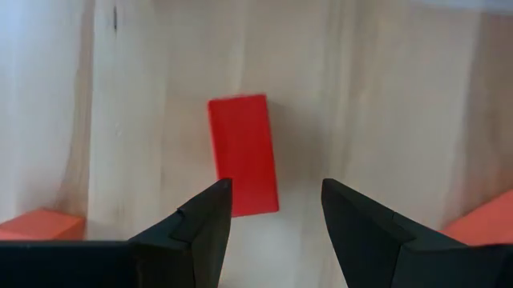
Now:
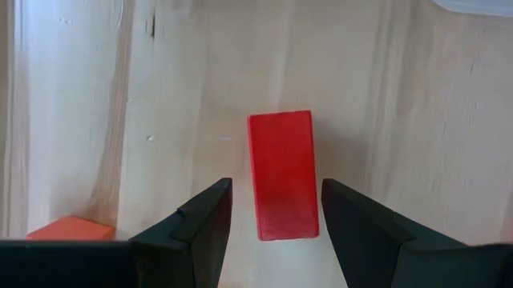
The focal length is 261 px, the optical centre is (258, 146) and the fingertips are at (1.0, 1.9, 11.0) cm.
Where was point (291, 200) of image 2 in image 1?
[251, 179]
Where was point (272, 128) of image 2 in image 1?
[231, 113]
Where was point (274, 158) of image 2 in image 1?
[233, 140]
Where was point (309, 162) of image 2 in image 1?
[265, 143]
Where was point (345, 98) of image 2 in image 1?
[300, 83]
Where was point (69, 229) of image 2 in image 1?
[40, 221]
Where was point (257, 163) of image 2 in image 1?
[219, 147]
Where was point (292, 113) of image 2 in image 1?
[248, 97]
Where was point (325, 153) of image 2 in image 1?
[285, 137]
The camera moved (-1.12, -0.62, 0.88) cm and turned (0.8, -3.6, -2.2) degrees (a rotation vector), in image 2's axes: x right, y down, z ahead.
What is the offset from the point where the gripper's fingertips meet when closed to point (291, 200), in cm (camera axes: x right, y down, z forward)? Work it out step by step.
Match in image 1: (251, 179)
Lens distortion: small
Corrected for the turn = (251, 179) rotated by (-0.8, 3.6, 2.2) degrees = (266, 183)
Parallax in x = 266 - 291 = -25 px
Pixels from centre = 266 - 258 = 8 px
Depth = (focal length · move right - pixels from centre · move ahead) / parallax = (261 · (-1.12) - 8 · 0.88) / (-25) = (-292.32 - 7.04) / (-25) = -299.36 / (-25) = 12.0 cm
Right of the camera = (x - centre x) · depth / focal length = (291 - 258) · 12.0 / 261 = 1.5 cm
Down from the camera = (y - centre y) · depth / focal length = (200 - 146) · 12.0 / 261 = 2.5 cm
Offset = (right, down, depth) - fingertips = (1.5, 2.5, 12.0) - (1.0, 1.9, 11.0) = (0.5, 0.6, 1.0) cm
Would the fingertips close on that exact spot? maybe
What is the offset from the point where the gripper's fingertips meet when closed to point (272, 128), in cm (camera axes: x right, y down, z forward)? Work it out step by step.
Match in image 1: (231, 113)
Lens distortion: small
Corrected for the turn = (231, 113) rotated by (-0.8, 3.6, 2.2) degrees = (249, 116)
Parallax in x = 249 - 272 = -23 px
Pixels from centre = 249 - 258 = -9 px
Depth = (focal length · move right - pixels from centre · move ahead) / parallax = (261 · (-1.12) - (-9) · 0.88) / (-23) = (-292.32 - (-7.92)) / (-23) = -284.4 / (-23) = 12.4 cm
Right of the camera = (x - centre x) · depth / focal length = (272 - 258) · 12.4 / 261 = 0.7 cm
Down from the camera = (y - centre y) · depth / focal length = (128 - 146) · 12.4 / 261 = -0.9 cm
Offset = (right, down, depth) - fingertips = (0.7, -0.9, 12.4) - (1.0, 1.9, 11.0) = (-0.3, -2.8, 1.4) cm
Would the fingertips close on that exact spot? no
